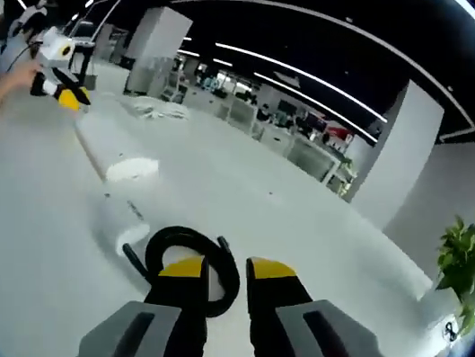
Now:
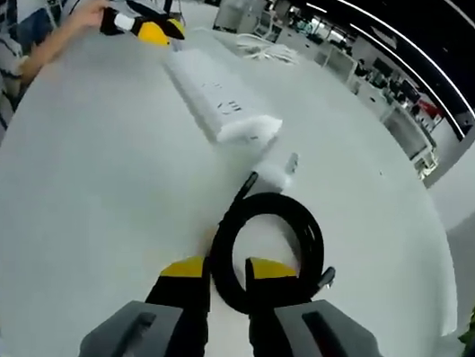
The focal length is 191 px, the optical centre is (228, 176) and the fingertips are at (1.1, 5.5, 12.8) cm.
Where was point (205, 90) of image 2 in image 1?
[99, 144]
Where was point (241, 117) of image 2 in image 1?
[121, 160]
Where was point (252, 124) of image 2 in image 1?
[131, 165]
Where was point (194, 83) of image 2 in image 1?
[93, 139]
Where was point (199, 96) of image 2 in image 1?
[95, 148]
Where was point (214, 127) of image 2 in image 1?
[103, 169]
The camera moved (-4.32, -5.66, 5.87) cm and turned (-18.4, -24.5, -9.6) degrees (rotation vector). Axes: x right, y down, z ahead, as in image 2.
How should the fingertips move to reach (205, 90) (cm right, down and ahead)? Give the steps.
In image 1: (99, 144)
Lens distortion: too large to triangulate
Depth by eye ≈ 22.1 cm
Right of the camera ≈ -2.9 cm
Down from the camera ≈ -10.8 cm
Offset = (right, down, depth) - fingertips = (-2.9, -10.8, 22.1) - (1.1, 5.5, 12.8) = (-4.0, -16.3, 9.3) cm
If I closed now, would that point be between the fingertips? no
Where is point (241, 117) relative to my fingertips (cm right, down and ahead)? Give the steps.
In image 1: (121, 160)
Lens distortion: significant, but it mostly cancels in the depth
With the camera's turn undone = (121, 160) rotated by (18.4, 24.5, 9.6) degrees = (216, 89)
Parallax in y = 89 - 117 = -28 px
Pixels from centre = 89 - 176 = -87 px
Depth = (focal length * move down - pixels from centre * move ahead) / parallax = (191 * (-5.66) - (-87) * 5.87) / (-28) = (-1081.06 - (-510.69)) / (-28) = -570.37 / (-28) = 20.4 cm
Right of the camera ≈ 1.4 cm
Down from the camera ≈ -6.5 cm
Offset = (right, down, depth) - fingertips = (1.4, -6.5, 20.4) - (1.1, 5.5, 12.8) = (0.3, -12.0, 7.6) cm
If I closed now, would that point be between the fingertips? no
